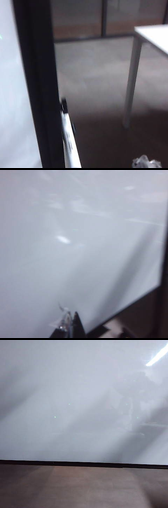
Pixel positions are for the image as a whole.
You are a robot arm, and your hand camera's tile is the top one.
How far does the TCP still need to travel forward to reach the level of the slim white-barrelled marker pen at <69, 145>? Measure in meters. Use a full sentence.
Along the tool axis, the slim white-barrelled marker pen at <69, 145> sits beyond the tool tip by 0.114 m.
